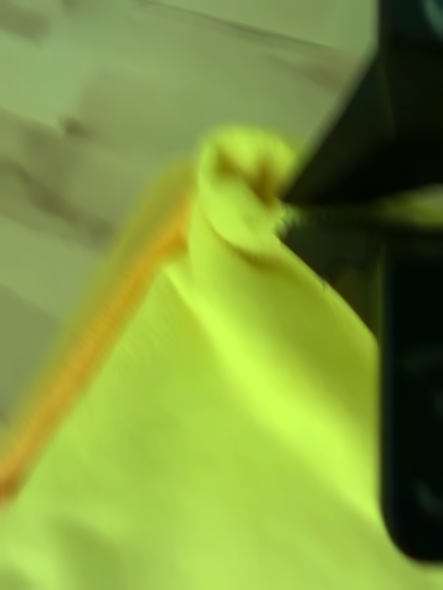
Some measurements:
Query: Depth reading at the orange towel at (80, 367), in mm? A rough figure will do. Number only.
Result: 137
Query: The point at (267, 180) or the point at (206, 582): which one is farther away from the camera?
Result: point at (206, 582)
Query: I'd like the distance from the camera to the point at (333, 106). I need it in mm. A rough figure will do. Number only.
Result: 178
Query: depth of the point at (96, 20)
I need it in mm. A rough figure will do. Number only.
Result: 212
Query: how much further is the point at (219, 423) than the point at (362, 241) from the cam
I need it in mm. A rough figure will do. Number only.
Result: 79
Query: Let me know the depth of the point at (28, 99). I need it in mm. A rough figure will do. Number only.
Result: 218
